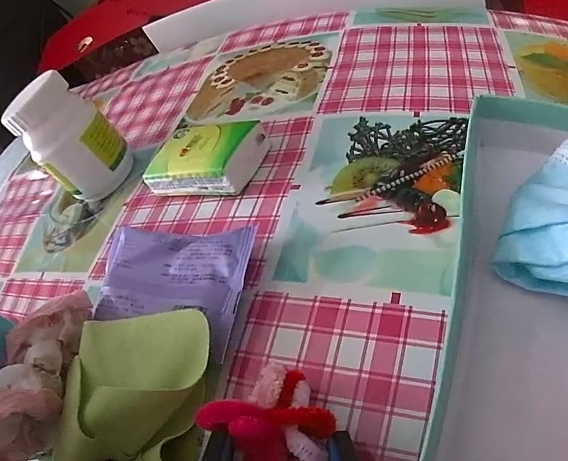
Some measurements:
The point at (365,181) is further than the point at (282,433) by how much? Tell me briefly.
I'd say 0.090 metres.
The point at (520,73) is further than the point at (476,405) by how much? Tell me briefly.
I'd say 0.103 metres.
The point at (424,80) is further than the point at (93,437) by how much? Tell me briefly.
I'd say 0.109 metres.
